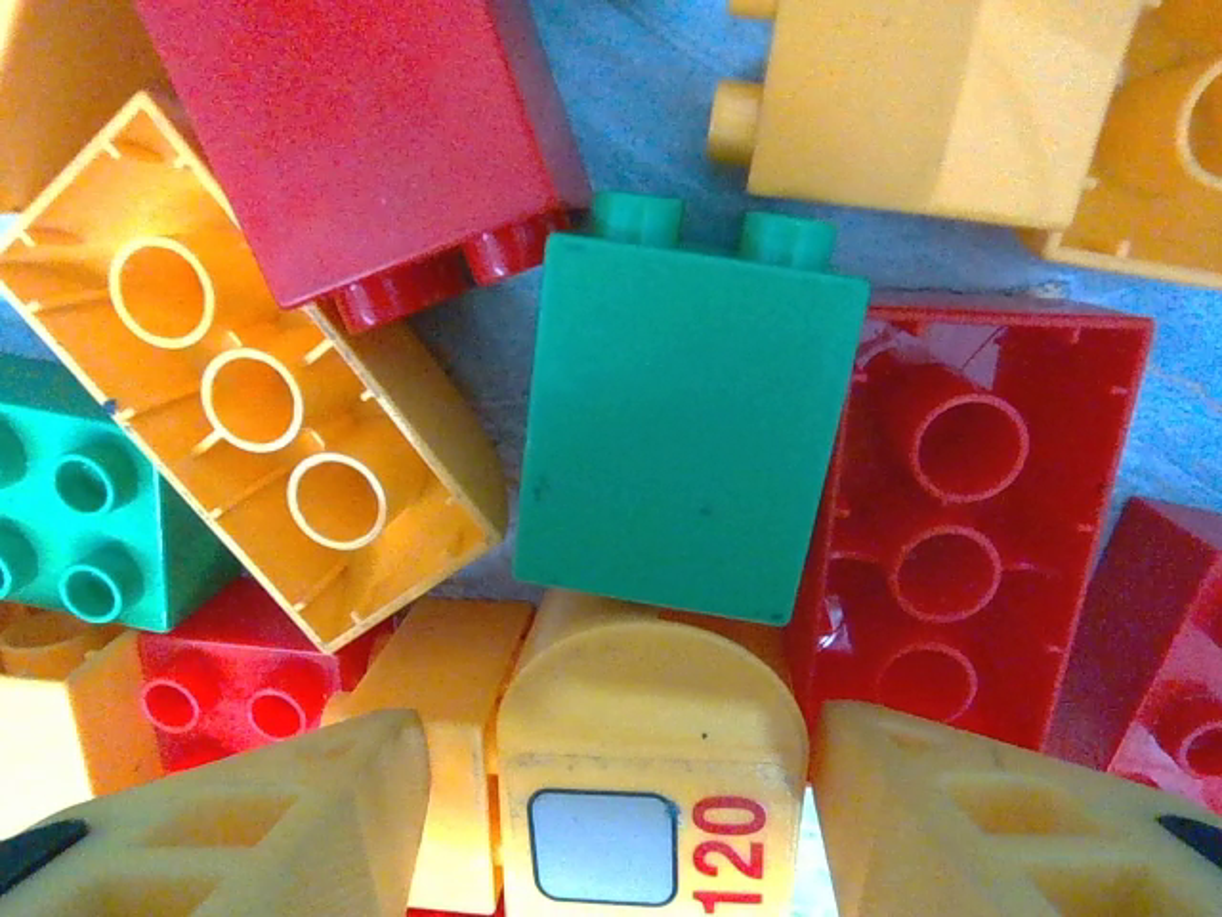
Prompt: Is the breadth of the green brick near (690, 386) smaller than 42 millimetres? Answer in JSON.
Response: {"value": true}

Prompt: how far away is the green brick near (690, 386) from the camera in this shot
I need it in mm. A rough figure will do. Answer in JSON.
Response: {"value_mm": 75}

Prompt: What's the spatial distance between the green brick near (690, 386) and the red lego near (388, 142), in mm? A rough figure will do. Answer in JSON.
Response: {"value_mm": 38}

